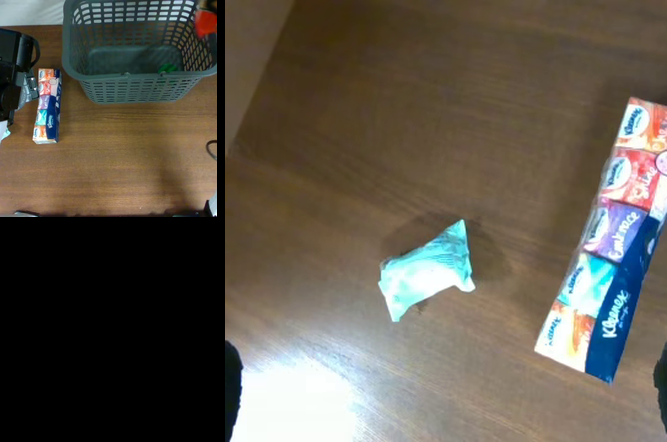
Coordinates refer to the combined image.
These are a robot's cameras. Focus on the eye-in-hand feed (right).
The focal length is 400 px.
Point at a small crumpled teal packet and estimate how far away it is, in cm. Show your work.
Pixel: (427, 270)
Edge pixels: (379, 290), (469, 254)
Apparent span = sqrt((469 - 379)^2 + (290 - 254)^2) = 97 px
Real span ≈ 11.1 cm
Depth = focal length * real span / apparent span = 400 * 11.1 / 97 = 45.8 cm
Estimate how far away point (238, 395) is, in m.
0.080
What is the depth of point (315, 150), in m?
0.557
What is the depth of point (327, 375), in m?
0.490
